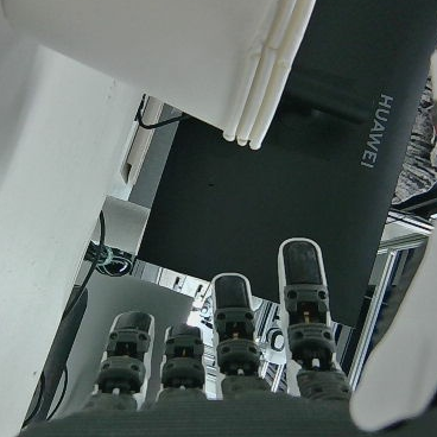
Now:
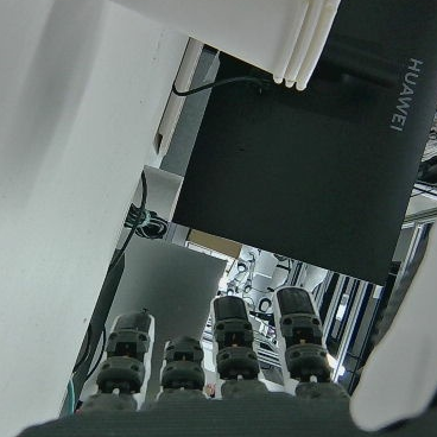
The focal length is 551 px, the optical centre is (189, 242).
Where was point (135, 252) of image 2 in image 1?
[100, 287]
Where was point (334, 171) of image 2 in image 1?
[304, 208]
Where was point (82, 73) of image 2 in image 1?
[15, 121]
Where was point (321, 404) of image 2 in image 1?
on the gripper
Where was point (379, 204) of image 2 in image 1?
[350, 242]
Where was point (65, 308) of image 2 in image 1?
[8, 366]
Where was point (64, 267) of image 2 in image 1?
[4, 326]
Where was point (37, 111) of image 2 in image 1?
out of view
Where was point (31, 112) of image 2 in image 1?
out of view
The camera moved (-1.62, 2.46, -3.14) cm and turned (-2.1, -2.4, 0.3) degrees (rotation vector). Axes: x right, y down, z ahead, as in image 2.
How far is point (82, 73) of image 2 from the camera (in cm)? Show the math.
Match in image 1: (15, 121)
Lens distortion: small
Corrected for the turn = (15, 121) rotated by (2.1, 2.4, -0.3) degrees = (38, 102)
Parallax in x = 38 - 82 = -44 px
Pixels from centre = 38 - 189 = -151 px
Depth = (focal length × move right - pixels from centre × move ahead) / parallax = (551 × (-1.62) - (-151) × (-3.14)) / (-44) = (-892.62 - 474.14) / (-44) = -1366.76 / (-44) = 31.1 cm
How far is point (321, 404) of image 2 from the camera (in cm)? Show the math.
Match in image 1: it moves with the camera, so can't triangulate
Estimated depth ≈ 9.3 cm
